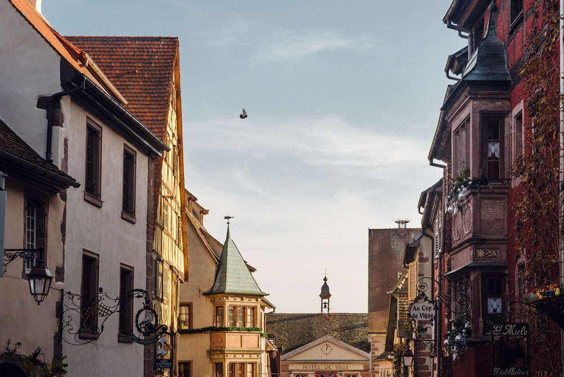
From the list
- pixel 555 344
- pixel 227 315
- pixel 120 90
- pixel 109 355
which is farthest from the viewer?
pixel 227 315

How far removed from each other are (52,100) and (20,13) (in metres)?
2.09

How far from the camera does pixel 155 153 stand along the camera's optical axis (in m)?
21.9

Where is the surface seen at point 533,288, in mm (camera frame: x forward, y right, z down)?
(14879, 4282, 1697)

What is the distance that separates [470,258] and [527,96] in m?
3.41

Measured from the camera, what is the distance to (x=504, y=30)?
17.7 meters

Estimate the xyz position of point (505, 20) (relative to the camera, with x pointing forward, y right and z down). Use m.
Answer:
(17.67, 4.51, -3.39)

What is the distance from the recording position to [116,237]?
1905 cm

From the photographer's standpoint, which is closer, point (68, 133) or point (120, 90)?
point (68, 133)

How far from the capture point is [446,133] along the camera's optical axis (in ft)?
70.4

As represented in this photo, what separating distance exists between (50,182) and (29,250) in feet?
9.86

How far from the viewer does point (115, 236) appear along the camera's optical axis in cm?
1900

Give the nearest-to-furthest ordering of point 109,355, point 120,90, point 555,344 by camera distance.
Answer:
1. point 555,344
2. point 109,355
3. point 120,90

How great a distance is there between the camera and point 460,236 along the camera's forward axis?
18066 mm

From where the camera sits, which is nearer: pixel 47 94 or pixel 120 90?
pixel 47 94

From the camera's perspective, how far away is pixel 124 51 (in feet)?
88.3

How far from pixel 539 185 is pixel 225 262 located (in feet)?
84.9

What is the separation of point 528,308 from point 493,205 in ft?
8.64

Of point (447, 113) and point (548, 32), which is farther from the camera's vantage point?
point (447, 113)

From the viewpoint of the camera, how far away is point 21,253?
41.8 feet

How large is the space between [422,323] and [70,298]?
16472 mm

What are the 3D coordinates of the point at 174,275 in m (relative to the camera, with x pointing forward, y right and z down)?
(29.91, -3.70, 2.98)

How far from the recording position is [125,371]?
1947cm
